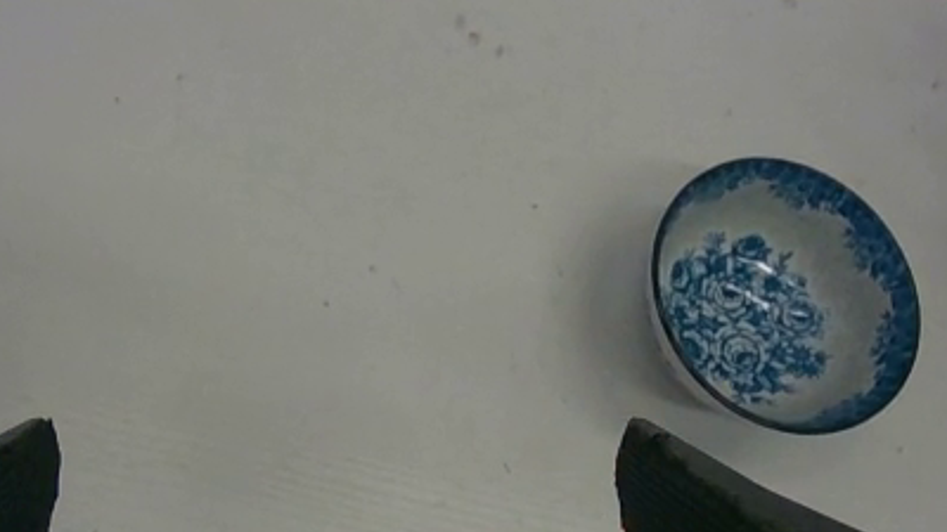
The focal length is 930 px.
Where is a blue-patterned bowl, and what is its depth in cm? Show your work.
Location: (784, 301)
Opposite edges: (784, 161), (784, 429)
Apparent size = 429 - 161 = 268 px
Physical size ≈ 11.4 cm
Distance from the camera = focal length × physical size / apparent size = 930 × 11.4 / 268 = 39.6 cm
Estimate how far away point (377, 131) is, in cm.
42.2
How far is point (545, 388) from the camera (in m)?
0.40
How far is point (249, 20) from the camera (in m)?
0.43
